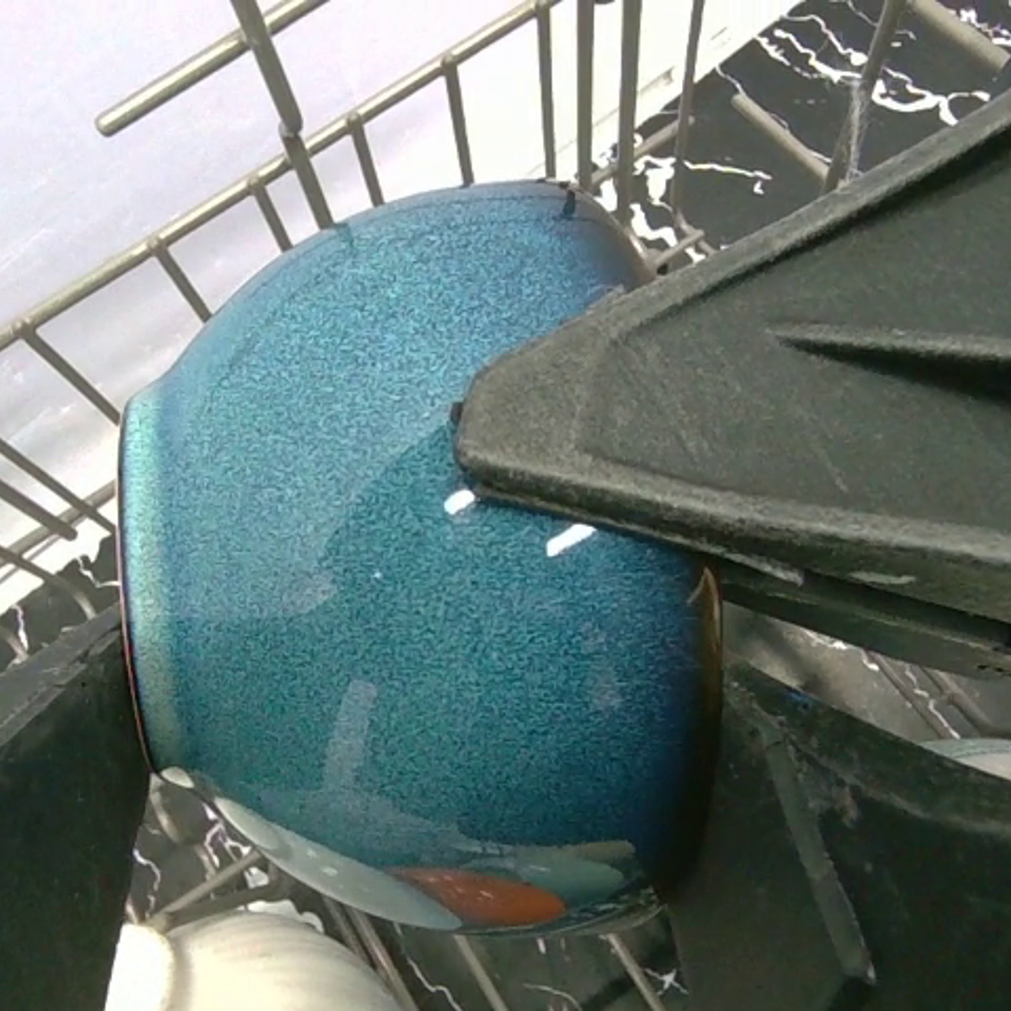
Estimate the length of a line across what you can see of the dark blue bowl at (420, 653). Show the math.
Real span ≈ 9.0 cm
Edge pixels: (371, 211), (457, 929)
Span in pixels = √((457 − 371)² + (929 − 211)²) = 723 px
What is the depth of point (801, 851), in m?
0.08
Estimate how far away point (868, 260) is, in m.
0.10
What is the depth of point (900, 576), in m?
0.09
